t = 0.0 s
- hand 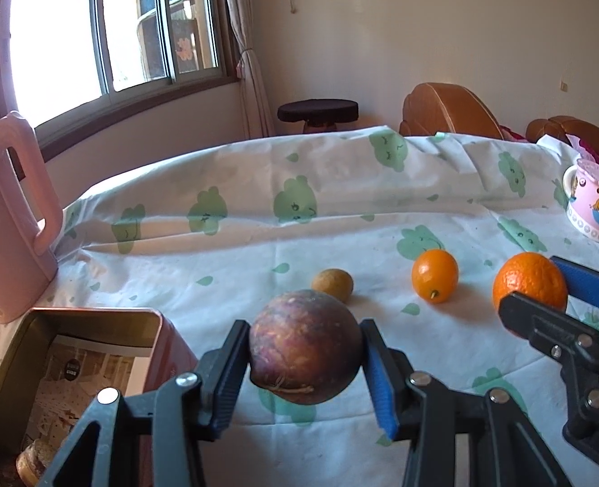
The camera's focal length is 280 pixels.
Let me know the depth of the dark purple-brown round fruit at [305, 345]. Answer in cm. 8.9
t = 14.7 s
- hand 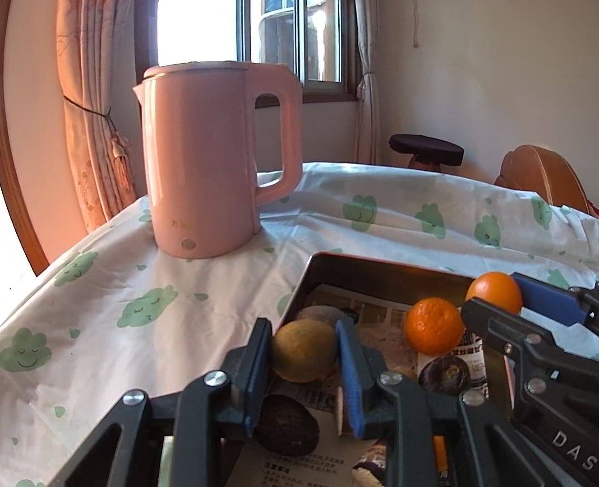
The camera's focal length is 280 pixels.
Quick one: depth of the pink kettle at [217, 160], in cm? 27.1
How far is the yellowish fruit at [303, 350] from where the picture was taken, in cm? 9.9
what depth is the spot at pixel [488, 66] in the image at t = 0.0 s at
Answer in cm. 157.7
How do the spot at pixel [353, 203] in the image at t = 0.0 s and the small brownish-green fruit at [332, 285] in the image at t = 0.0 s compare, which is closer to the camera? small brownish-green fruit at [332, 285] in the image at t = 0.0 s
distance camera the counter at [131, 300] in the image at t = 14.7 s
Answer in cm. 23.9
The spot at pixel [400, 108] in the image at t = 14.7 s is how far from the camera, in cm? 215.1
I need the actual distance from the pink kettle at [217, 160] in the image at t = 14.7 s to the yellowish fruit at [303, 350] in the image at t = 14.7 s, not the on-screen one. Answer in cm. 23.1
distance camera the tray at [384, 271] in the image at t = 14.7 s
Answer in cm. 21.7
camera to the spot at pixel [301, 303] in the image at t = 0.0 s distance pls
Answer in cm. 10.2
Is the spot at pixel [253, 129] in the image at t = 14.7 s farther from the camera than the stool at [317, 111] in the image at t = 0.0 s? No
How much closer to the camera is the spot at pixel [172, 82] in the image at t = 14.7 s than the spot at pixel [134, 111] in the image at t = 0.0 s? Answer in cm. 85.6
